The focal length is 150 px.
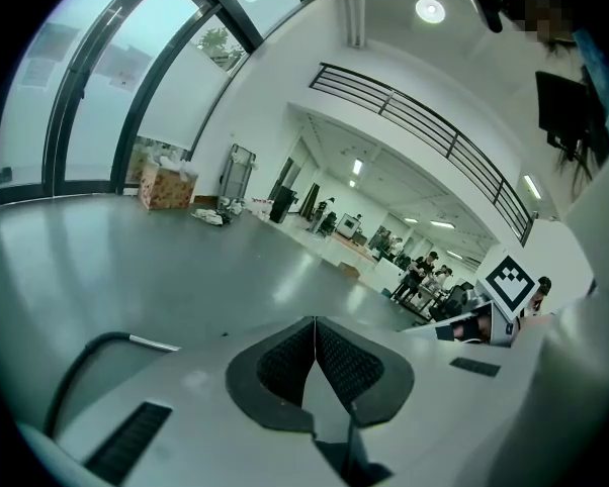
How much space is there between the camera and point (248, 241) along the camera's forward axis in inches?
75.64

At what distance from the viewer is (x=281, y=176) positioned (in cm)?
454.8

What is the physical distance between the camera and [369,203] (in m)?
5.95

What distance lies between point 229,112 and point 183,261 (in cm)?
202.6

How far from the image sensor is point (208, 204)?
2255 millimetres

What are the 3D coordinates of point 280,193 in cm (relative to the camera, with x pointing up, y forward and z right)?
(143.0, 423.2, -68.2)

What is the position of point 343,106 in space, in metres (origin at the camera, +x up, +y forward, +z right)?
(2.402, 2.093, 0.654)

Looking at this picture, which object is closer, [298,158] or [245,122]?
[245,122]

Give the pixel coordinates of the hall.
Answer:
[425,273]

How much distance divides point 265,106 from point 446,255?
8.76 metres

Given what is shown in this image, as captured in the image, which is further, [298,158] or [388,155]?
[298,158]

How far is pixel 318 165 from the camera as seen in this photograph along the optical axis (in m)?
6.09

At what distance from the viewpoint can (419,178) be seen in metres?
2.76

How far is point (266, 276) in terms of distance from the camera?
1.49 m

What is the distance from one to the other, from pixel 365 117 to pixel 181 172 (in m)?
2.86

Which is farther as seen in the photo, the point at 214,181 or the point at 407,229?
the point at 407,229

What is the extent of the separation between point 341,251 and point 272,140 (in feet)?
8.89

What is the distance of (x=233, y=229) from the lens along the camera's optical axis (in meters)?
2.00
